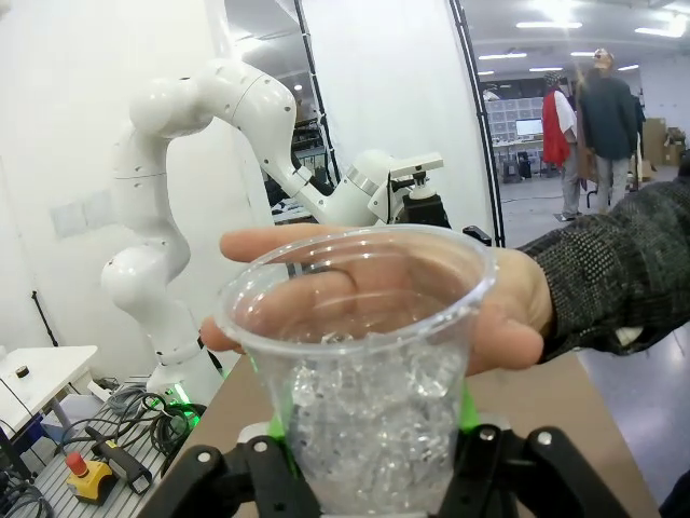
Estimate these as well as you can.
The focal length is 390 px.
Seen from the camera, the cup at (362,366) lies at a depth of 3 in.
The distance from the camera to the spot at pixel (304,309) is 5 in.
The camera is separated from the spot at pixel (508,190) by 216 in.
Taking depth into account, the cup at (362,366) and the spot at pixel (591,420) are 18 in apart.
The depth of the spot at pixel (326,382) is 3 in.
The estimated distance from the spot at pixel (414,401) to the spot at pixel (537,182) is 260 in.
